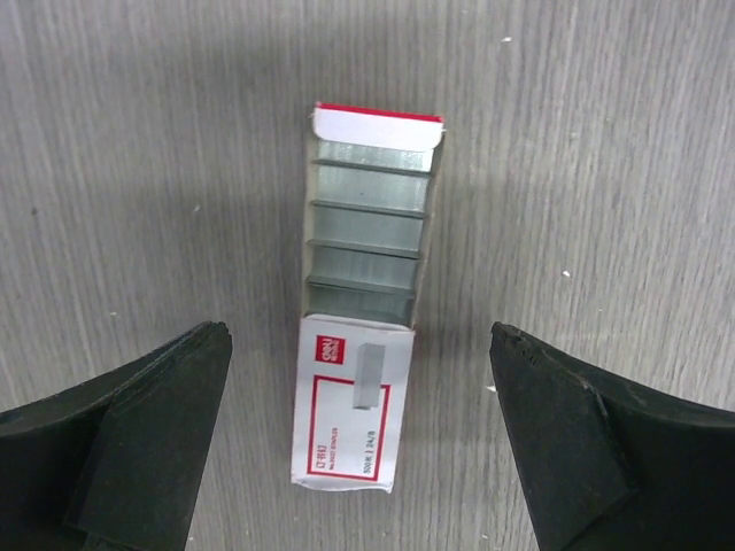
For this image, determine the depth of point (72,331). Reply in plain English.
From where the picture was taken, point (72,331) is about 16.9 centimetres away.
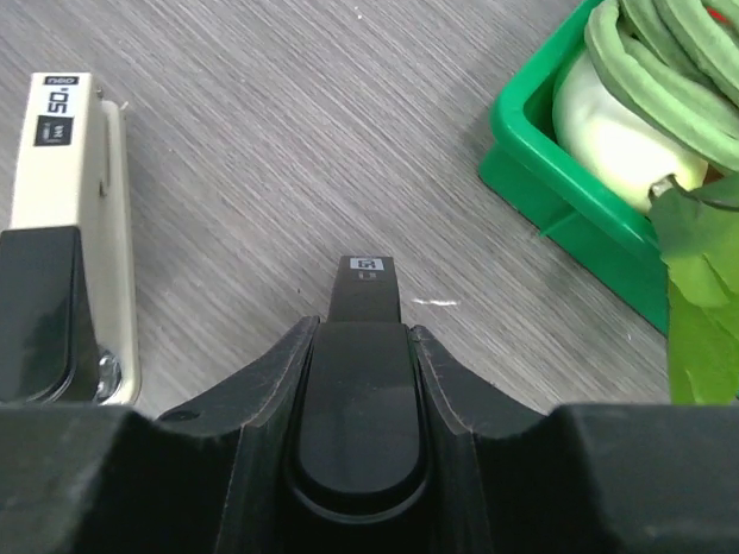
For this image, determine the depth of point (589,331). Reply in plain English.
From where the picture was taken, point (589,331) is about 25.3 centimetres away.
